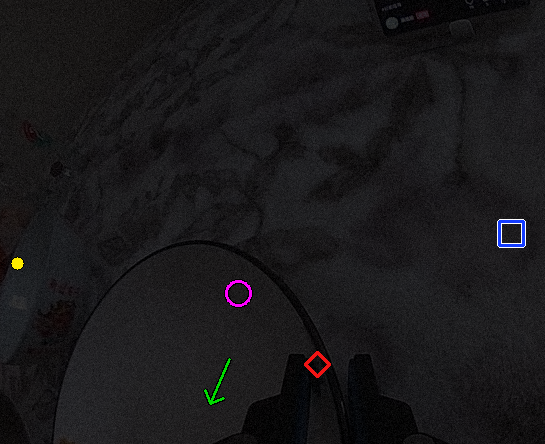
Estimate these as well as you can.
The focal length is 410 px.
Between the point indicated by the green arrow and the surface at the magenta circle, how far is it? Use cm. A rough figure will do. It's about 5 cm.
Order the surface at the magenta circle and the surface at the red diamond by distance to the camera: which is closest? The surface at the red diamond, by the look of it.
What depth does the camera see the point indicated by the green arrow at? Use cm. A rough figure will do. It's roughly 15 cm from the lens.
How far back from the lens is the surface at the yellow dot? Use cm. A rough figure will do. Roughly 28 cm.
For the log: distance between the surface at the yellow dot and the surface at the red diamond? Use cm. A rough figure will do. I'd say 28 cm.
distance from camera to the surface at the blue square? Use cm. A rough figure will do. 11 cm or so.
